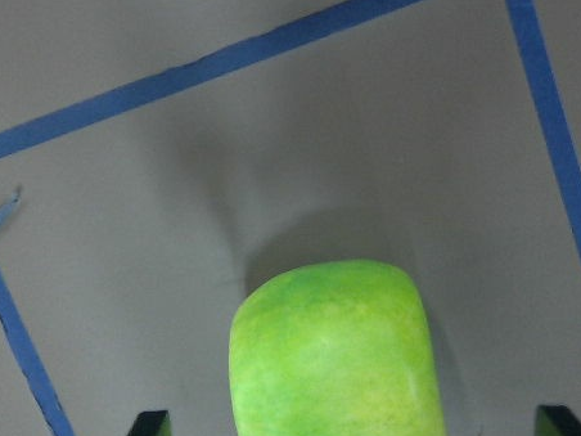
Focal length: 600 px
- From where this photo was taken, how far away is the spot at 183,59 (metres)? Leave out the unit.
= 0.228
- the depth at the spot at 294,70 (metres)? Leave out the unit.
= 0.227
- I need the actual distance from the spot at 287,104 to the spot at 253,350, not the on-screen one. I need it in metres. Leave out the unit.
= 0.094
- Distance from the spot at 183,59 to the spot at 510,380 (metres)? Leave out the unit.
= 0.186
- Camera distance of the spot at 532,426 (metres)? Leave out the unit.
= 0.252
